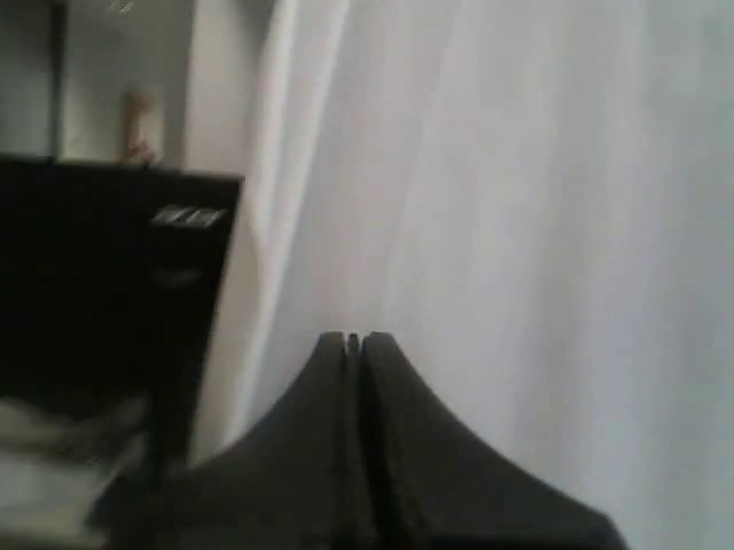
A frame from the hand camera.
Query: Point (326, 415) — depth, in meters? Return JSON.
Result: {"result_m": 0.082}
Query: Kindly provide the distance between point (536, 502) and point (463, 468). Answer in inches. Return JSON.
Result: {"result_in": 0.4}
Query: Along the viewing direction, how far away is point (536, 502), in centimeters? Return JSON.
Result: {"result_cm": 6.2}
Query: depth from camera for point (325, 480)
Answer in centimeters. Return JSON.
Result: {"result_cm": 6.4}
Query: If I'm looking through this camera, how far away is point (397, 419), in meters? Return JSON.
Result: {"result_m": 0.081}
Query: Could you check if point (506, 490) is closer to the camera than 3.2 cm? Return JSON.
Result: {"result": false}
